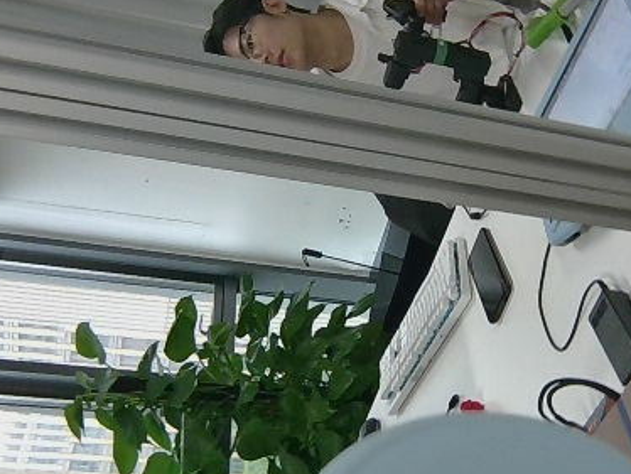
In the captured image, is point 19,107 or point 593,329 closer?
point 19,107

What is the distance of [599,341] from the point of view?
2.687ft

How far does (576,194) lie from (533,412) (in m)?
0.568

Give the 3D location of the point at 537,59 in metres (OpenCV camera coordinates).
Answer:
(0.324, -0.261, 1.115)

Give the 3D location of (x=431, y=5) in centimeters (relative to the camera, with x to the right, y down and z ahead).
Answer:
(19.0, -38.2, 127.2)

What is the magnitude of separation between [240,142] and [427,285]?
990 mm

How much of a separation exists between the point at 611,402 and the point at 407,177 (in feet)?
1.442

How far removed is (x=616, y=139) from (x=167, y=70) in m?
0.285

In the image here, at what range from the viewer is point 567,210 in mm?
510

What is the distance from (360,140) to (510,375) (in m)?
0.707

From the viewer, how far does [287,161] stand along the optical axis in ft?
1.569

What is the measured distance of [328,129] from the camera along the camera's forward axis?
0.466 metres

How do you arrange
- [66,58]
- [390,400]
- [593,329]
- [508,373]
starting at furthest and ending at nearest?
[390,400], [508,373], [593,329], [66,58]

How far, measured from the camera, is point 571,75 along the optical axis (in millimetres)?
952

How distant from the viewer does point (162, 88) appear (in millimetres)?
451

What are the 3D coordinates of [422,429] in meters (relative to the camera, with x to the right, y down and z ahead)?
(0.018, 0.033, 0.132)

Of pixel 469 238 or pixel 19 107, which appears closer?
pixel 19 107

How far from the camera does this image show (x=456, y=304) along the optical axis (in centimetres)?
127.7

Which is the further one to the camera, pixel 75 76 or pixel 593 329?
pixel 593 329

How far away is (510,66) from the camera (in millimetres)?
1214

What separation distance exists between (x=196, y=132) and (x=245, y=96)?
0.036 meters

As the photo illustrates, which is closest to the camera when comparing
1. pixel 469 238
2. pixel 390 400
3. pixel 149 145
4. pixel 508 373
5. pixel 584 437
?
pixel 584 437

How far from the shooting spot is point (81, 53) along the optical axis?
1.417 feet
